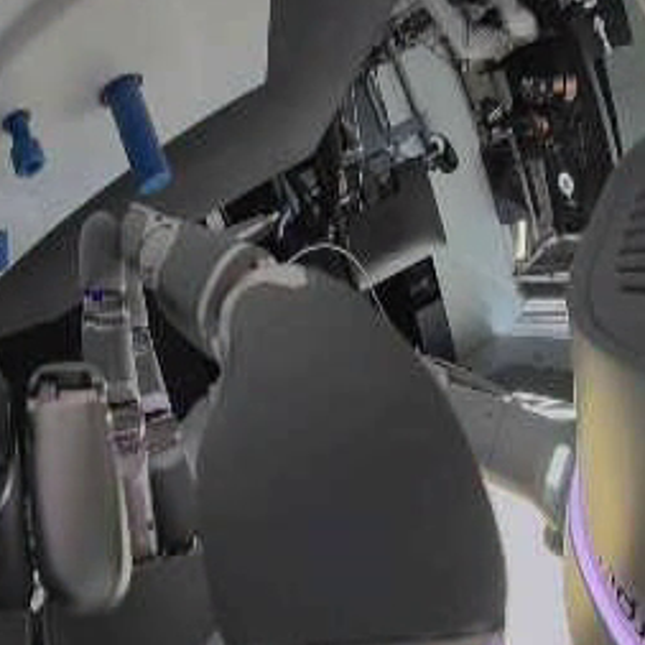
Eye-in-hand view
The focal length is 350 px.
How far off is the surface at <108, 108> from whoever took this picture?
Close to 13.4 cm.
Work out how far the surface at <6, 184> is from the camera's viewpoint.
It's roughly 11.8 cm from the lens.
Camera-to-surface at <483, 126> range?
Roughly 274.3 cm from the viewpoint.
